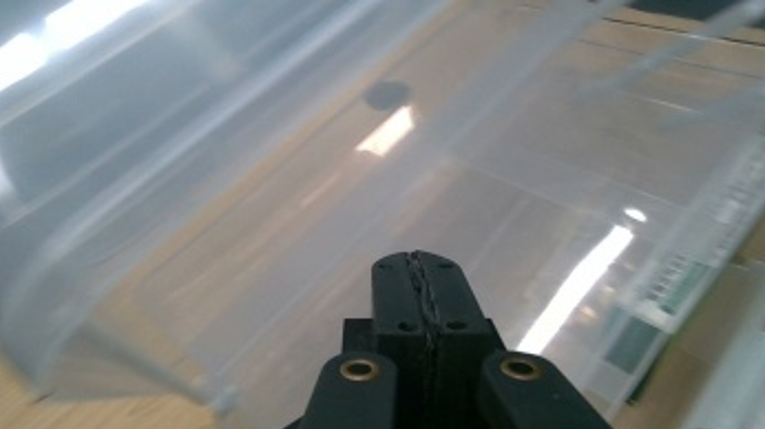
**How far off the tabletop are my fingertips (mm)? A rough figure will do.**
The fingertips are 218 mm off the tabletop.

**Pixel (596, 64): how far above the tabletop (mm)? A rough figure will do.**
Pixel (596, 64) is 0 mm above the tabletop.

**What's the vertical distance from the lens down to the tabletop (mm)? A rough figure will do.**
The camera is 313 mm above the tabletop.

